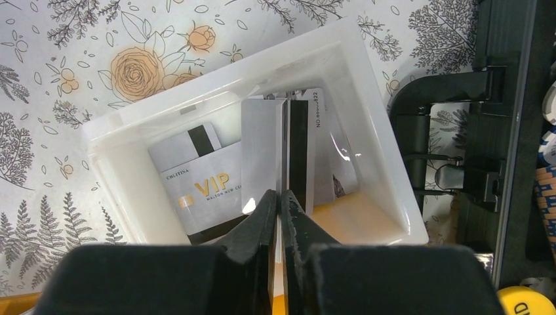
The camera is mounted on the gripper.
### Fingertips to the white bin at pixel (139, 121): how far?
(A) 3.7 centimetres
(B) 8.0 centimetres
B

